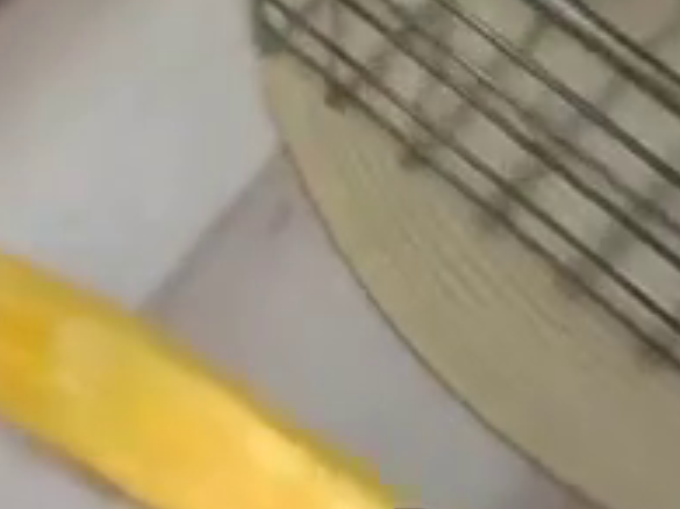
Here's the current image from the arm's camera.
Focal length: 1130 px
**Question:** How far away from the viewer does the spot at (x=305, y=127) sit? A rough figure will do.
**Answer:** About 32 cm.

**Question:** If you measured straight from the spot at (x=667, y=193) to the spot at (x=476, y=444) with a ruler, what would you get? A rough figure will do.
**Answer:** About 8 cm.

**Question:** Determine whether the spot at (x=667, y=193) is positioned at a distance of less than 20 cm from the camera.
**Answer:** No.

**Question:** What's the z-distance of the spot at (x=636, y=221) from the camera? A rough figure will do.
**Answer:** About 33 cm.

**Question:** Depth estimate for the spot at (x=476, y=444), please. A rough figure will do.
**Answer:** About 30 cm.

**Question:** What depth does the camera see the spot at (x=319, y=371) at? A rough figure will do.
**Answer:** About 30 cm.

**Question:** Range to the spot at (x=556, y=120)? A rough figure will do.
**Answer:** About 33 cm.

